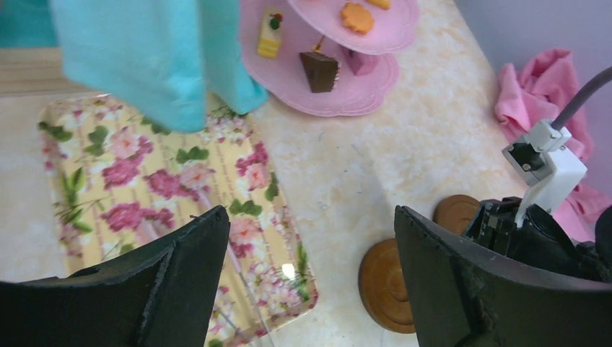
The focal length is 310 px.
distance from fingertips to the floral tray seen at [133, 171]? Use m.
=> Around 0.264 metres.
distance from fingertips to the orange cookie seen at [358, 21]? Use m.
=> Around 0.296 metres.
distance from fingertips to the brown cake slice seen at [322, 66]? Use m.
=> Around 0.312 metres.
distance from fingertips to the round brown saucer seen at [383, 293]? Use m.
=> Around 0.261 metres.
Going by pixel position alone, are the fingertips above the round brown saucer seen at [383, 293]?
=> Yes.
